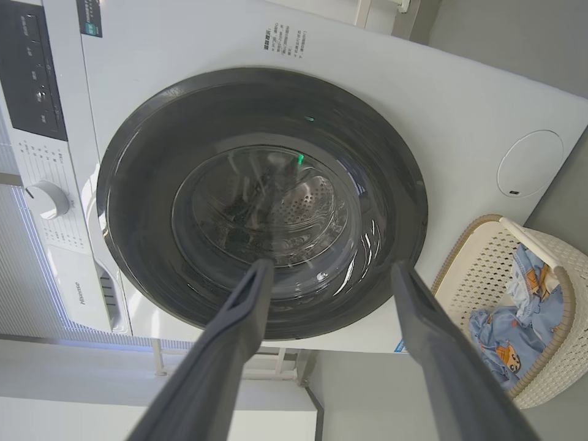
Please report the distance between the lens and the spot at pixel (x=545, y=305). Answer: 0.37 m
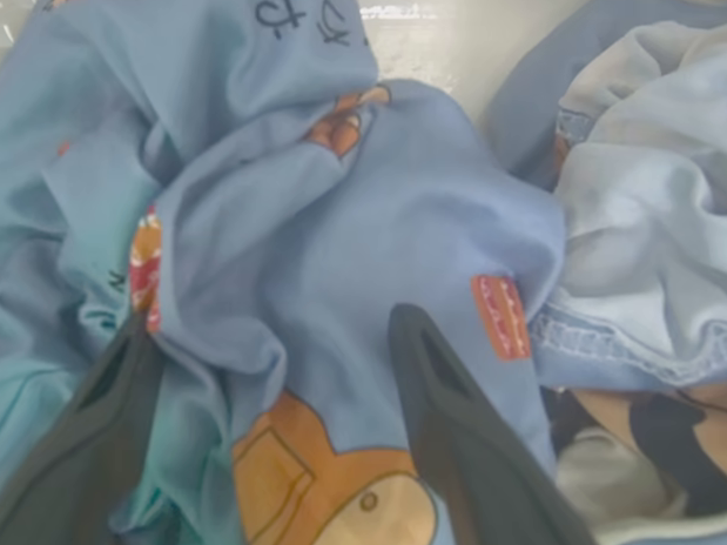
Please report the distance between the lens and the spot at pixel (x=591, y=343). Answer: 0.11 m
